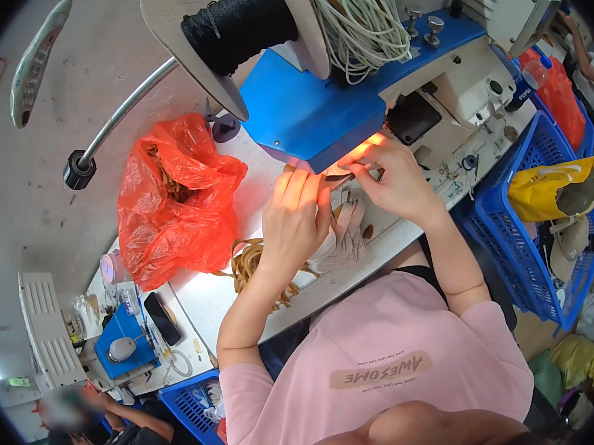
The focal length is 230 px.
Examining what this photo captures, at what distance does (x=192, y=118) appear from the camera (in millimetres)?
444

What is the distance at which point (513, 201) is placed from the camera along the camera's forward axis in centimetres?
37.4

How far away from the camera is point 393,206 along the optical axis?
0.725 ft

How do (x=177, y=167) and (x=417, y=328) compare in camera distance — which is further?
(x=177, y=167)

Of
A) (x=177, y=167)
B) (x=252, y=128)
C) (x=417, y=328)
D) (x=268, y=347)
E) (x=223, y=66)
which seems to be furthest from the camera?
(x=268, y=347)

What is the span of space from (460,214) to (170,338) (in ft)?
3.193

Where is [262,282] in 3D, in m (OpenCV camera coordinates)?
(-0.044, 0.077, 0.284)

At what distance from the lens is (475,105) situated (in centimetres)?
21.4

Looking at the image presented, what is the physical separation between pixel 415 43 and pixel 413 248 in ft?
1.519

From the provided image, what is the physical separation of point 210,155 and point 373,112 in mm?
356

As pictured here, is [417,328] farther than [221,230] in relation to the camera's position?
No

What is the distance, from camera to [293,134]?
0.175 m

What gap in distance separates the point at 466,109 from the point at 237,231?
0.474m

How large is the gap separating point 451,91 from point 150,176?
54.7 cm

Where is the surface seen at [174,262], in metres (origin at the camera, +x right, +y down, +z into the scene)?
(-0.288, 0.095, 0.476)

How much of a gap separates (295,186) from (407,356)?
0.800 feet

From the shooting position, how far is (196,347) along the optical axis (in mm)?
517

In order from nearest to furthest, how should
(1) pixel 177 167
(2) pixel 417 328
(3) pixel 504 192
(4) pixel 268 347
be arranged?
(2) pixel 417 328 < (1) pixel 177 167 < (3) pixel 504 192 < (4) pixel 268 347

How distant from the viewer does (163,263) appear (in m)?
0.433

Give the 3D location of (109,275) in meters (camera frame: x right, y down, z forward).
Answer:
(-0.495, 0.139, 0.438)

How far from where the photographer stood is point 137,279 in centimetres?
43.8

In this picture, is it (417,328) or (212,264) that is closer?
(417,328)

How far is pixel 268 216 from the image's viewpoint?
0.261m
